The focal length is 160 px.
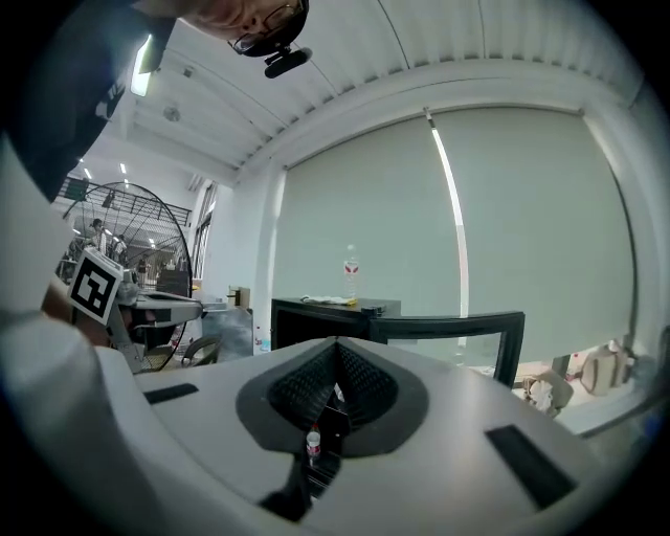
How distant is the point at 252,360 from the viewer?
7.5cm

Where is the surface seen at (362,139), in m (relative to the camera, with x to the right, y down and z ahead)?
(0.239, -1.244, 1.334)

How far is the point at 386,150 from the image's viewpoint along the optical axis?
46.58 inches

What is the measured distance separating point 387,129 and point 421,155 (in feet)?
1.64

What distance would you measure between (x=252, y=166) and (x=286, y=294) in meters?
2.08

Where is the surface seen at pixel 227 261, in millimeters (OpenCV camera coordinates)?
(-1679, -38, 2096)

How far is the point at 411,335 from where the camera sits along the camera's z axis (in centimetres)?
28.7

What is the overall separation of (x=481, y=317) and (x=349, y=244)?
1078 mm

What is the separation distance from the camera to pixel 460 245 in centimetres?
84.4

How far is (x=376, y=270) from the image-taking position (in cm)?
113.2

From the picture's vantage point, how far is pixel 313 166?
1.65m

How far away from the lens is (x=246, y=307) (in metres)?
1.59

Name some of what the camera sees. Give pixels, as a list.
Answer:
- clear bottle (353, 271)

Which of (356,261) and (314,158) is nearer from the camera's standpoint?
(356,261)

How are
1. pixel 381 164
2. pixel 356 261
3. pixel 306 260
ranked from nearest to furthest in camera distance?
pixel 356 261
pixel 381 164
pixel 306 260

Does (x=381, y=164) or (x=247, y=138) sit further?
(x=247, y=138)

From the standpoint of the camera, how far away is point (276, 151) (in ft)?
5.79

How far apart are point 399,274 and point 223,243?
2.69 meters
